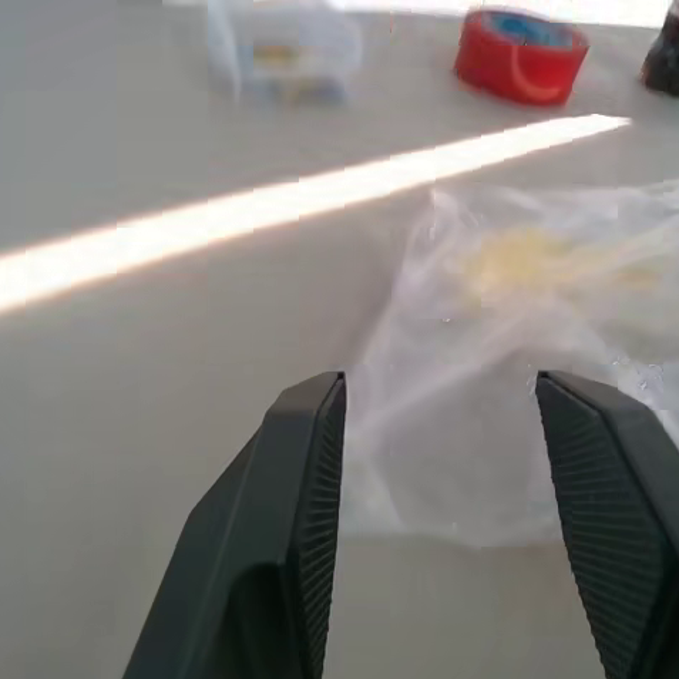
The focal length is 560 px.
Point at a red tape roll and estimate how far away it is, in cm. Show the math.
Pixel: (501, 63)
Opposite edges: (460, 43), (576, 72)
Apparent span = sqrt((576 - 460)^2 + (72 - 43)^2) = 120 px
Physical span: about 10.1 cm
Depth = focal length * physical span / apparent span = 560 * 10.1 / 120 = 47.1 cm
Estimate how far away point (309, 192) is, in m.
0.31
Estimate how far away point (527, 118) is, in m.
0.45
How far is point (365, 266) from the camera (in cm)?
26.5
